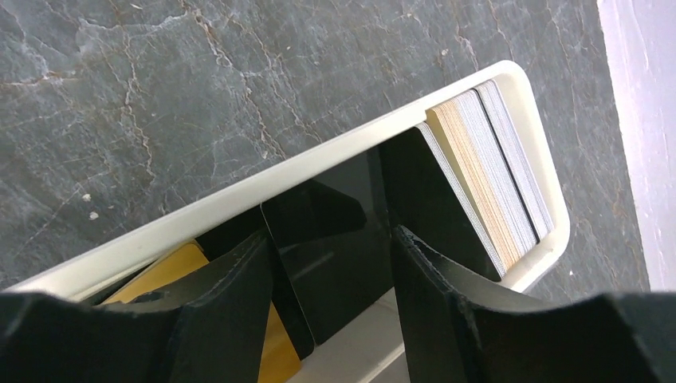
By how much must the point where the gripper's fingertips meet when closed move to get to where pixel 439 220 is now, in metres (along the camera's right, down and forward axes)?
(0.048, -0.004, 0.004)

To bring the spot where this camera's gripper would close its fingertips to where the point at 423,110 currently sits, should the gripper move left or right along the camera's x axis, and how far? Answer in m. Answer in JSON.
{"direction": "right", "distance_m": 0.034}

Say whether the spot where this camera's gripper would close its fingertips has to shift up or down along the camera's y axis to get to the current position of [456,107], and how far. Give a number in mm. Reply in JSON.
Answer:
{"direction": "up", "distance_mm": 53}

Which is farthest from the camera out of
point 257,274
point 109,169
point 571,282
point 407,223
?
point 571,282

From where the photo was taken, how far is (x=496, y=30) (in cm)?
24.2

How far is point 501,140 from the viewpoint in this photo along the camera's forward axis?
0.158m

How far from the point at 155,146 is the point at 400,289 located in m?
0.113

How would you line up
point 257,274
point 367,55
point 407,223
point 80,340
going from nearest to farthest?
point 80,340
point 257,274
point 407,223
point 367,55

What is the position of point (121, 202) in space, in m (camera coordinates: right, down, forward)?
(-0.085, 0.004, 0.135)

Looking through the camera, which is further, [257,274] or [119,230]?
[119,230]

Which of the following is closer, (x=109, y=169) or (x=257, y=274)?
(x=257, y=274)

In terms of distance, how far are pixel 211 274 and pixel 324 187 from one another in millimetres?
94

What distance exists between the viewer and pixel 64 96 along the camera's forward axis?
0.417 ft

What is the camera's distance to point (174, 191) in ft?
0.473

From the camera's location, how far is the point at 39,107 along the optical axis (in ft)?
0.406

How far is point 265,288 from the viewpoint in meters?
0.126

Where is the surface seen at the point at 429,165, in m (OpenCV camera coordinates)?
(0.037, -0.011, 0.138)

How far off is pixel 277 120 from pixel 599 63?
31.1cm

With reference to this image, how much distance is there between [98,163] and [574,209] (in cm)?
32.8

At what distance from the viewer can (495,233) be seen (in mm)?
155

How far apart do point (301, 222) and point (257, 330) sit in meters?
0.068

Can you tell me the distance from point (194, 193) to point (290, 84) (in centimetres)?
6.9

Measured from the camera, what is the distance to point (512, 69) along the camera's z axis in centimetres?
15.5

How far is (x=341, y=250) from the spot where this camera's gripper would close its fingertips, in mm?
38

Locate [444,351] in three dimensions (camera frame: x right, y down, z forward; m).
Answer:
(0.024, 0.035, 0.075)

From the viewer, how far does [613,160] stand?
315 millimetres
